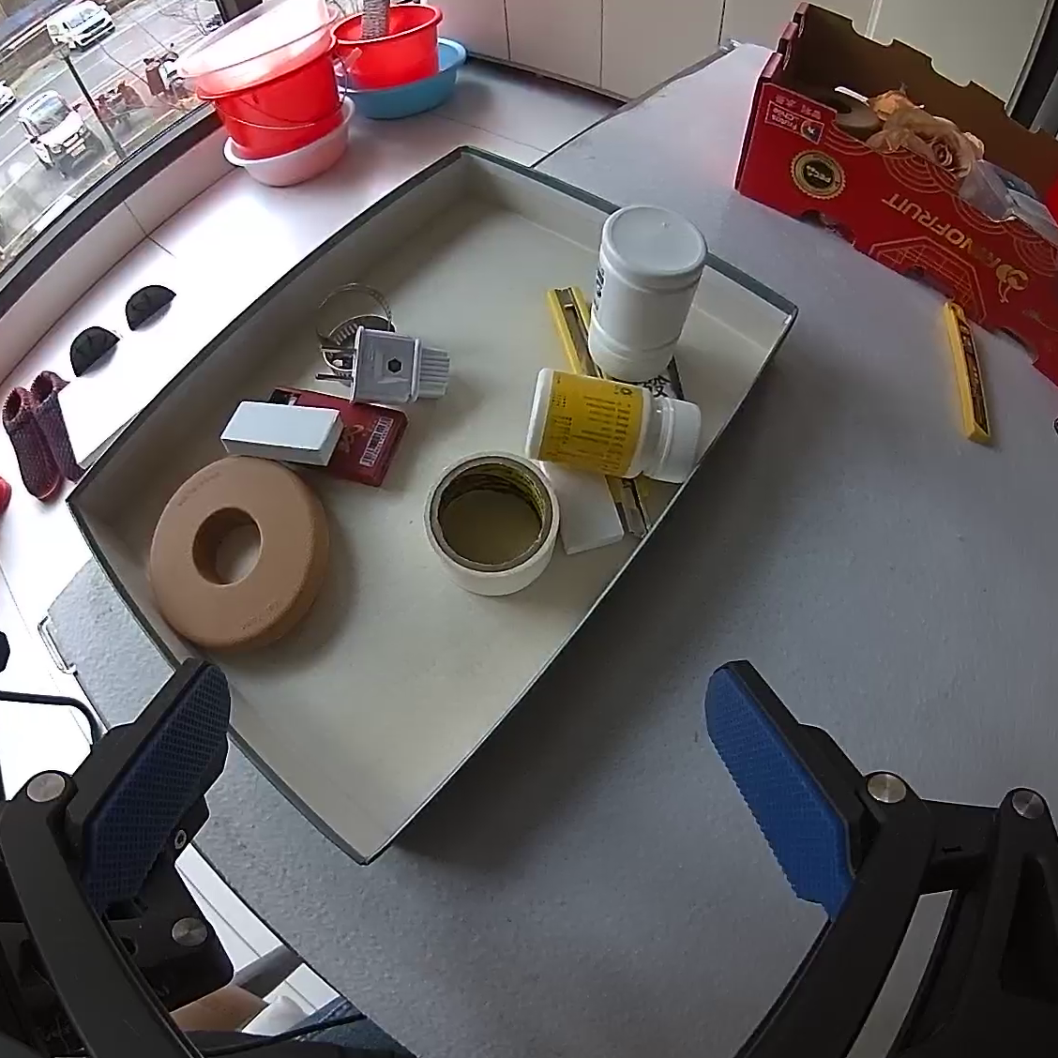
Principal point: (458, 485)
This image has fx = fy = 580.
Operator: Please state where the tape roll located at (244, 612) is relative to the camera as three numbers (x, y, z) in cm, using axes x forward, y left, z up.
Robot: (21.1, 8.7, -4.5)
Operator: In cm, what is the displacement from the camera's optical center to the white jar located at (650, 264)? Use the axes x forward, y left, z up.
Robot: (17.7, -6.2, 7.8)
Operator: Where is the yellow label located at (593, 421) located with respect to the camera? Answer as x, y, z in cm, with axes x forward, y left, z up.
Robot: (19.6, -4.4, 2.6)
